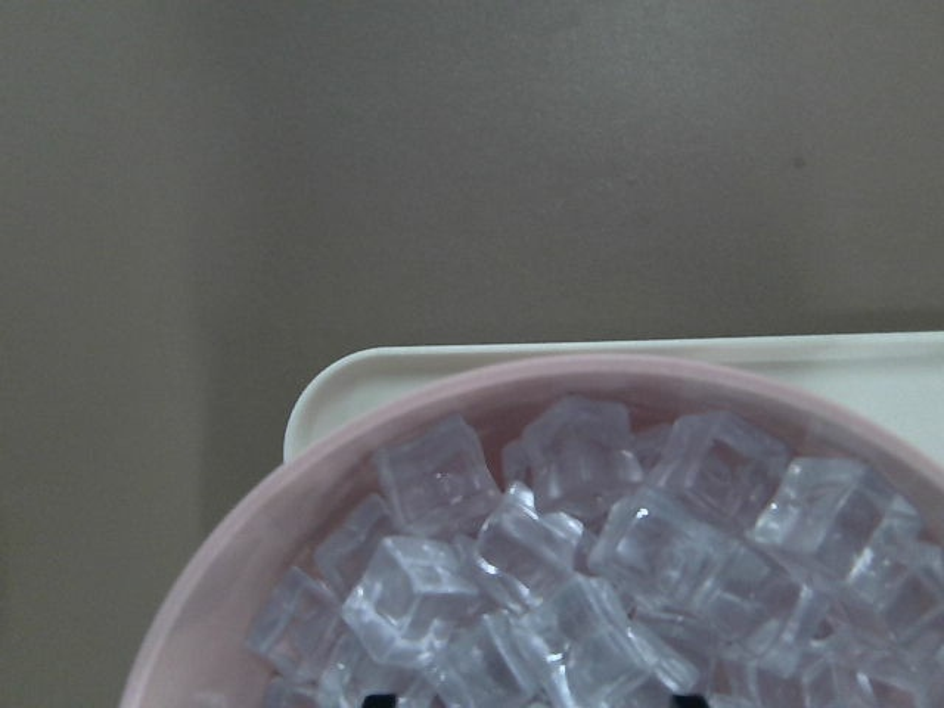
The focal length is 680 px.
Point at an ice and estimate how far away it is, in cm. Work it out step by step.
Pixel: (437, 483)
Endpoints: (389, 503), (485, 465)
Size in pixels = sqrt((485 - 389)^2 + (503 - 465)^2) = 103 px
Physical size ≈ 2.6 cm
Distance = focal length * physical size / size in pixels = 680 * 2.6 / 103 = 17.2 cm
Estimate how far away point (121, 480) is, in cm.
24.4
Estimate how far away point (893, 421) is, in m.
0.22
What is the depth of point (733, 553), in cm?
15.6
